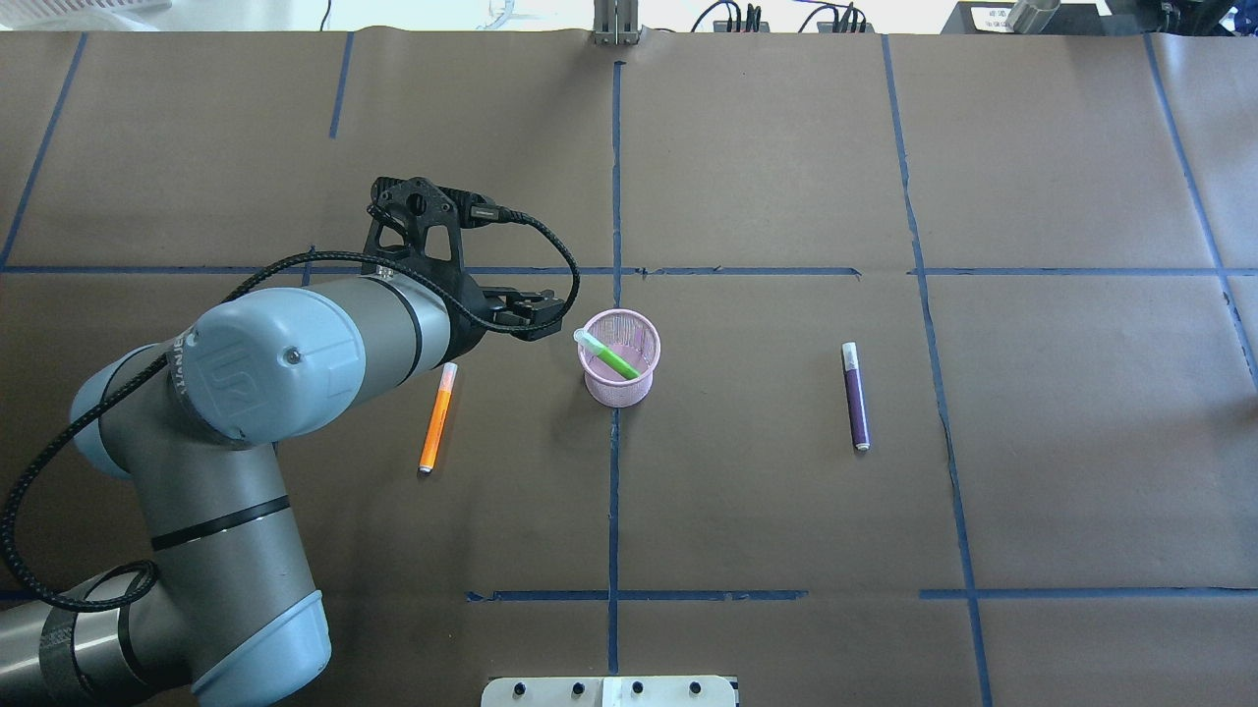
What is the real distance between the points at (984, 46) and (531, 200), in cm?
72.1
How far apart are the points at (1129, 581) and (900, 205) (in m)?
0.523
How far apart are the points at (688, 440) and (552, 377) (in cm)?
18.3
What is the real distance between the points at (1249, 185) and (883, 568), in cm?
76.3
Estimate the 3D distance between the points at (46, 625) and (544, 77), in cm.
86.2
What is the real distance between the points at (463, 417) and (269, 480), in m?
0.414
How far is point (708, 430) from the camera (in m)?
0.819
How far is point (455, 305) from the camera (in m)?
0.470
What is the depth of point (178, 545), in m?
0.380
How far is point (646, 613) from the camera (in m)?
0.750
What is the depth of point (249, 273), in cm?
89.1
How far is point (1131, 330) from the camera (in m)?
0.871
